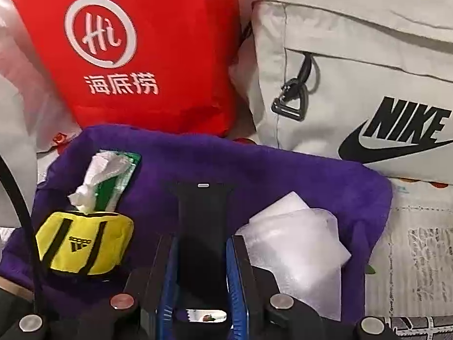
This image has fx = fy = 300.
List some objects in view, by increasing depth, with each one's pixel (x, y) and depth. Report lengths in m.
- white plastic bag: [303, 249]; 0.217 m
- yellow Adidas pouch: [94, 243]; 0.268 m
- green tissue packet: [109, 192]; 0.319 m

